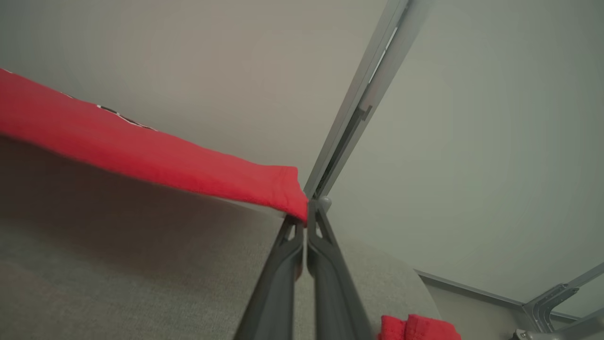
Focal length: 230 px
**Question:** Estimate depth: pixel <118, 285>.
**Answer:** I'd say 7.3 inches.

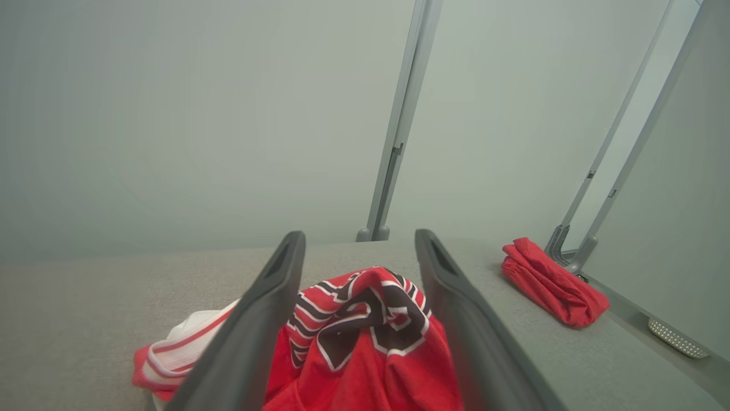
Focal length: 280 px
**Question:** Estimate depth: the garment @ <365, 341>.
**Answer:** I'd say 6.6 inches.

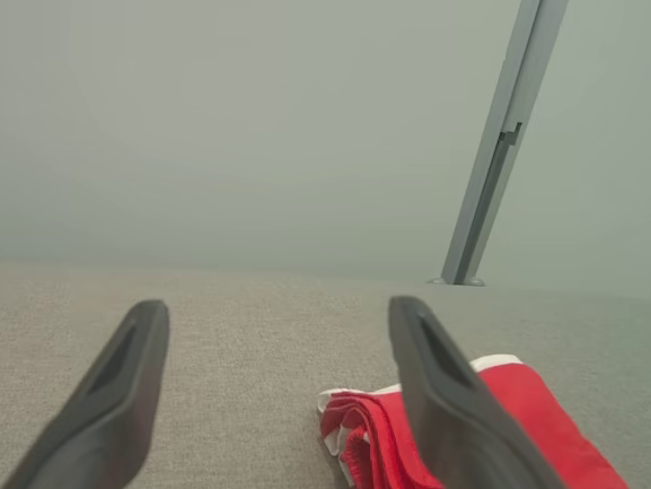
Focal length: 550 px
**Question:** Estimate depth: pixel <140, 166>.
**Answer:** I'd say 29.0 inches.

